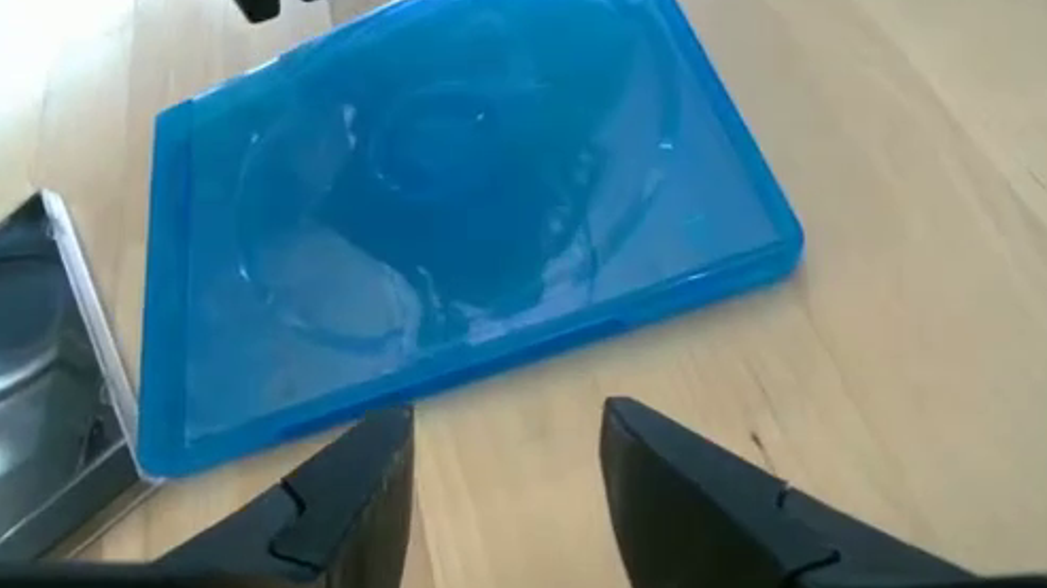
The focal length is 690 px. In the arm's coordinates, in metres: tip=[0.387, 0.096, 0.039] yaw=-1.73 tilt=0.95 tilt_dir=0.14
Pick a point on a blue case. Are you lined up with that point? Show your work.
Blue case: at (444, 211)
Going straight down, the gripper lands at: (567, 515)
Offset right in the image: about -0.025 m
Offset up in the image: about 0.086 m
Image right, in the arm's axes = (cos(yaw), sin(yaw)) = (cos(-1.73), sin(-1.73)) = (-0.159, -0.987)
Image up, in the arm's axes = (-sin(yaw), cos(yaw)) = (0.987, -0.159)
Move = offset right * image right + offset up * image up = -0.025 * (-0.159, -0.987) + 0.086 * (0.987, -0.159) = (0.089, 0.011) m
Target = tip + move = (0.387, 0.096) + (0.089, 0.011) = (0.476, 0.107) m
Length of the move = sqrt(0.089^2 + 0.011^2) = 0.090 m
Lined up (within 0.02 m)? 0.090 >= 0.02, so no
